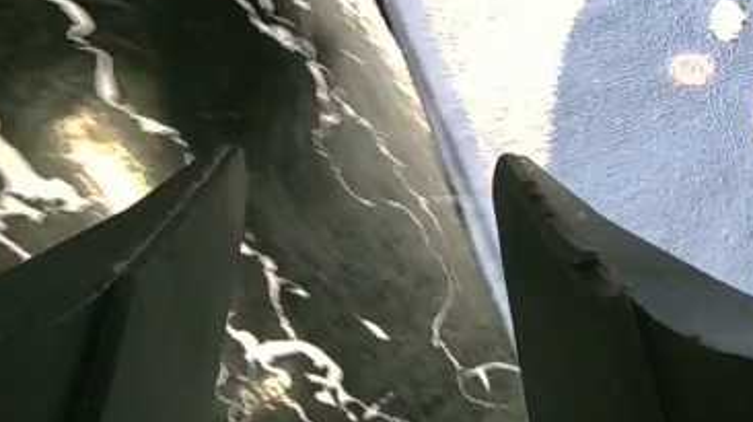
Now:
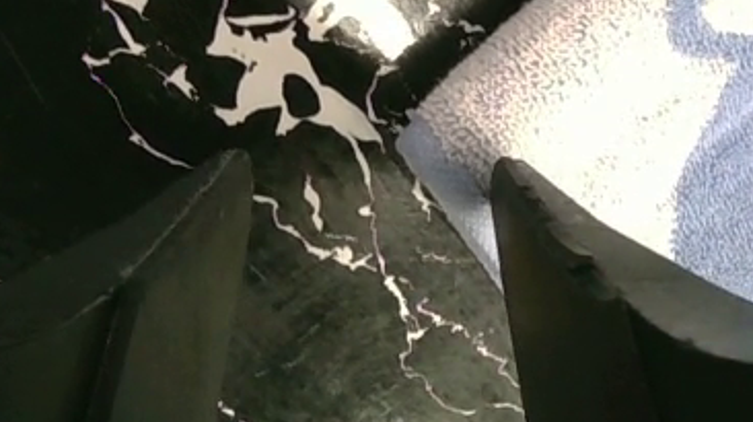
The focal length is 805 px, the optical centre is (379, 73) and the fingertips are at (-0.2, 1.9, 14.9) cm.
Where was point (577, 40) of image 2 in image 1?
out of view
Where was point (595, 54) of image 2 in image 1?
out of view
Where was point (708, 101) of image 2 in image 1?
out of view
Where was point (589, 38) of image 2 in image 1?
out of view
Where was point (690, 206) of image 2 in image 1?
[574, 61]
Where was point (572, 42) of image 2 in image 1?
out of view
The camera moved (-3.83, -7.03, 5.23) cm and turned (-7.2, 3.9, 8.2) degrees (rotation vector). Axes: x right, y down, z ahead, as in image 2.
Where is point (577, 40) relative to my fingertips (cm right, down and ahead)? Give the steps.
In image 1: out of view, so can't triangulate
Estimated depth ≈ 15.3 cm
Right of the camera = (x - centre x) * depth / focal length = (577 - 379) * 15.3 / 805 = 3.8 cm
Down from the camera = (y - centre y) * depth / focal length = (40 - 73) * 15.3 / 805 = -0.6 cm
From the fingertips = (right, down, depth) - fingertips = (3.8, -0.6, 15.3) - (-0.2, 1.9, 14.9) = (4.0, -2.5, 0.4) cm
Between the fingers? no
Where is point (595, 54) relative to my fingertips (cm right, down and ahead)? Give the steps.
In image 1: out of view, so can't triangulate
Estimated depth ≈ 15.4 cm
Right of the camera = (x - centre x) * depth / focal length = (595 - 379) * 15.4 / 805 = 4.1 cm
Down from the camera = (y - centre y) * depth / focal length = (54 - 73) * 15.4 / 805 = -0.4 cm
From the fingertips = (right, down, depth) - fingertips = (4.1, -0.4, 15.4) - (-0.2, 1.9, 14.9) = (4.3, -2.3, 0.5) cm
Between the fingers? no
